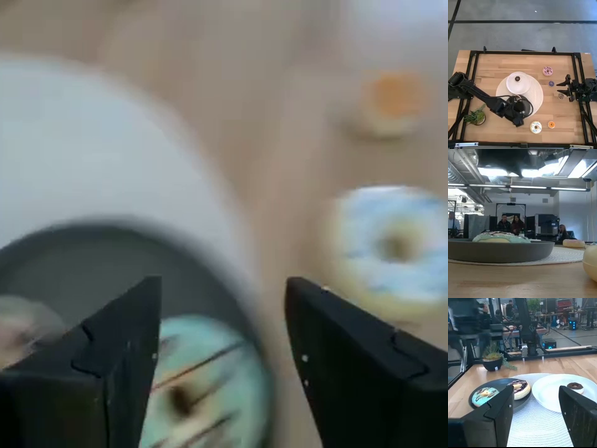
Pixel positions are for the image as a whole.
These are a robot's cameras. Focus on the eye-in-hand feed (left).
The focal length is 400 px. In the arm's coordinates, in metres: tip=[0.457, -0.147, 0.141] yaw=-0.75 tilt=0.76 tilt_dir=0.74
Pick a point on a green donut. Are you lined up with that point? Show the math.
Green donut: pixel (200, 389)
Where the gripper would land, going straight down: (192, 345)
Gap right in the picture ≈ 0.004 m
Gap up in the picture ≈ -0.020 m
Picture right, in the arm's axes = (cos(yaw), sin(yaw)) = (cos(-0.75), sin(-0.75)) = (0.732, -0.682)
Picture up, in the arm's axes = (-sin(yaw), cos(yaw)) = (0.682, 0.732)
Move = gap right × picture right + gap up × picture up = 0.004 × (0.732, -0.682) + (-0.020) × (0.682, 0.732) = (-0.011, -0.017) m
Target = tip + move = (0.457, -0.147) + (-0.011, -0.017) = (0.446, -0.164) m
Length of the move = √((-0.011)² + (-0.017)²) = 0.02025 m
Lined up (within 0.02 m)? 0.02025 ≥ 0.02, so no
